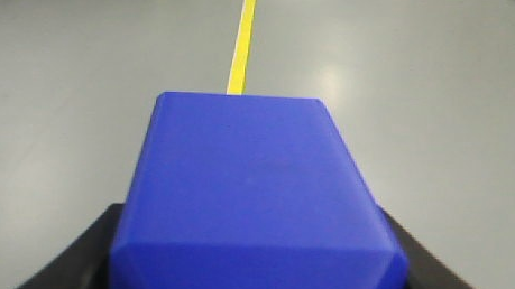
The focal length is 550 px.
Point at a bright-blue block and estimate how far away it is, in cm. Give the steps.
Pixel: (259, 259)
Edges: (113, 243), (396, 243)
Size in pixels = 396 - 113 = 283 px
Actual size ≈ 4.5 cm
Depth = focal length × actual size / size in pixels = 550 × 4.5 / 283 = 8.7 cm
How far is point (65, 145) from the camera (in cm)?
171.3
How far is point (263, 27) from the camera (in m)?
2.447
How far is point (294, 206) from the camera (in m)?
0.099
